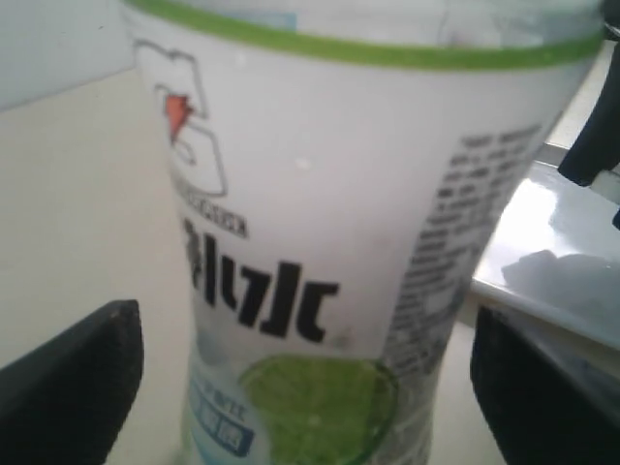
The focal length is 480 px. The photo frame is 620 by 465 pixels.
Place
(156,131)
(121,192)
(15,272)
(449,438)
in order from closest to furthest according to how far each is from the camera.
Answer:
(449,438), (15,272), (121,192), (156,131)

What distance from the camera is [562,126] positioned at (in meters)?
0.420

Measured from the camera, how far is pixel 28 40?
34.2cm

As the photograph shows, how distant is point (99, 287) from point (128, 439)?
0.255 feet

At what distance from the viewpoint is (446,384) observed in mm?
183

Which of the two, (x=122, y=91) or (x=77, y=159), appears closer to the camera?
(x=77, y=159)

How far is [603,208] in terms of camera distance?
0.303 metres

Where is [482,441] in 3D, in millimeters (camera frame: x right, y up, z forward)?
(60, -79, 165)

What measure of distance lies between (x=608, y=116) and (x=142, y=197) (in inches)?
9.85

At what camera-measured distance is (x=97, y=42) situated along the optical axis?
0.394m

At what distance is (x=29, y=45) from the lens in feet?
1.131

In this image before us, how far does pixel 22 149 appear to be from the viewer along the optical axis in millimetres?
312

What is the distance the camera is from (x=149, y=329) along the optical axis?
0.638ft

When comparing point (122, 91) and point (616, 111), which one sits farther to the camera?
point (122, 91)

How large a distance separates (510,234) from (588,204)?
0.075 meters

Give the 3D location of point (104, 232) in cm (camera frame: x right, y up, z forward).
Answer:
(-10.5, -1.1, 24.7)

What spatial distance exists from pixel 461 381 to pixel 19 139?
30.9 cm

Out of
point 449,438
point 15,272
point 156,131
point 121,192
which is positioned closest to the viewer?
point 449,438

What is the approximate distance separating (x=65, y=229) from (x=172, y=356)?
105 mm

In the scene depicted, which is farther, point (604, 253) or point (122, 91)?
point (122, 91)

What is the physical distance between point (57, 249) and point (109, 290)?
0.139 ft

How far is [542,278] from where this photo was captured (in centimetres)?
24.0

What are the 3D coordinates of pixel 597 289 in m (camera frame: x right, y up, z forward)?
(0.141, -0.038, 0.235)
